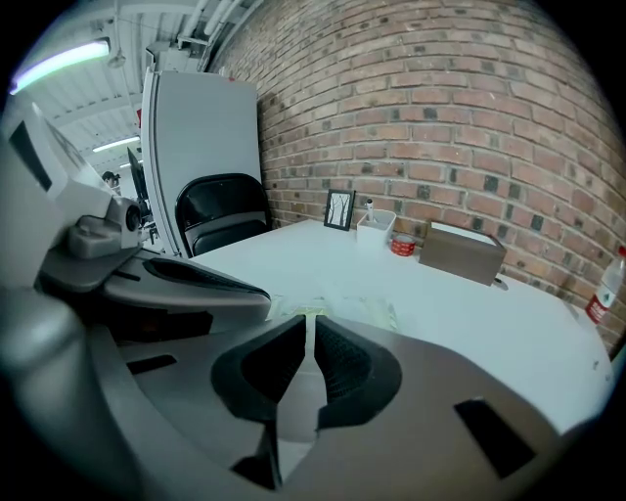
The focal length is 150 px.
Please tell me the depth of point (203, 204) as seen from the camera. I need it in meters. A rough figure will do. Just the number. 0.53
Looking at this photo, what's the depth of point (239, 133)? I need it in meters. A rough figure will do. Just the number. 0.57
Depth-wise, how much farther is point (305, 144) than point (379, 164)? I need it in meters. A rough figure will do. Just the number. 0.15
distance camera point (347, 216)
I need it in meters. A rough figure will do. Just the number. 0.53
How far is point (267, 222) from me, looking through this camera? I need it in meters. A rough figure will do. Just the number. 0.81
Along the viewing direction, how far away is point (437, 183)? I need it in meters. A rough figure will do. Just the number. 0.32
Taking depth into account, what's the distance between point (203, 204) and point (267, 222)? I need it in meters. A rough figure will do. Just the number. 0.35
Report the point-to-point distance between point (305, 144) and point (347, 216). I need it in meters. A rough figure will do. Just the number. 0.37
